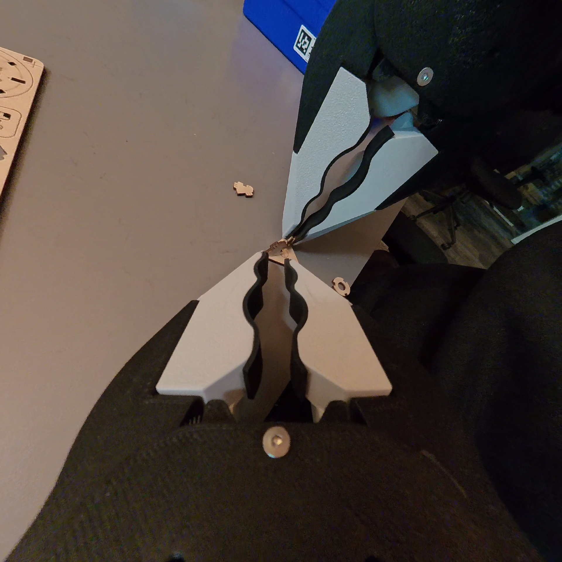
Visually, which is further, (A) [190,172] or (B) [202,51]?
(B) [202,51]

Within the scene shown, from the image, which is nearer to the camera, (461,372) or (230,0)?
(461,372)

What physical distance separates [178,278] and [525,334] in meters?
0.20

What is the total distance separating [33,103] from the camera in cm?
15.0

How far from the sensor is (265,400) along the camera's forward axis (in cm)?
13.0

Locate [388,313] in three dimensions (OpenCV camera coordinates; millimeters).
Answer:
(92, 28, 202)

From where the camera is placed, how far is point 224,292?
3.96 inches

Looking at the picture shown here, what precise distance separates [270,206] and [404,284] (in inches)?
5.96

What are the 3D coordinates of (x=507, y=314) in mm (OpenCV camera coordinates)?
(142, 21, 148)

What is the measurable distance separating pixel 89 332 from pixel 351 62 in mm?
167

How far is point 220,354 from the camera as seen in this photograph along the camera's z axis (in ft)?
0.24

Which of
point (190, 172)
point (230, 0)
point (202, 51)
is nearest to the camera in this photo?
point (190, 172)

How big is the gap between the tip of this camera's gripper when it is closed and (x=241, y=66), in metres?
0.31

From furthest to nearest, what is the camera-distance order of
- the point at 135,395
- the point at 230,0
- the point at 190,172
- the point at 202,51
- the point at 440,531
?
the point at 230,0 → the point at 202,51 → the point at 190,172 → the point at 135,395 → the point at 440,531

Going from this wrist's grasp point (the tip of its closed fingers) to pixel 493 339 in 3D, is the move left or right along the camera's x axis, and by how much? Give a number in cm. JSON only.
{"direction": "right", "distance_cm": 12.9}

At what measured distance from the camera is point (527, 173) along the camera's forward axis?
2633mm

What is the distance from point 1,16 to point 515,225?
15.319 feet

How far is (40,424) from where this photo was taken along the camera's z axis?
0.09m

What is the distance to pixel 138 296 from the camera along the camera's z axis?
0.13m

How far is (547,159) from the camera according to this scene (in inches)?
116.55

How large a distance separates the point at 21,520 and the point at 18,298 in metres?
0.08

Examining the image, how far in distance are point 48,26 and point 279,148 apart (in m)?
0.20

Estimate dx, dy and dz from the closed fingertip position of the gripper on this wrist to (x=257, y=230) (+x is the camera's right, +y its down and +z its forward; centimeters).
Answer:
(-1.9, -2.6, 3.4)

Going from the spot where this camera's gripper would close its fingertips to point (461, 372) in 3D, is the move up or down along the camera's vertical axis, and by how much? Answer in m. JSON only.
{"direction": "down", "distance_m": 0.069}

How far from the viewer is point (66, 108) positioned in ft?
0.52

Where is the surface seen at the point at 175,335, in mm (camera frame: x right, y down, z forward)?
(-36, 18, 81)

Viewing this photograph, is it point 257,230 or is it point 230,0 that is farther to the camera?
point 230,0
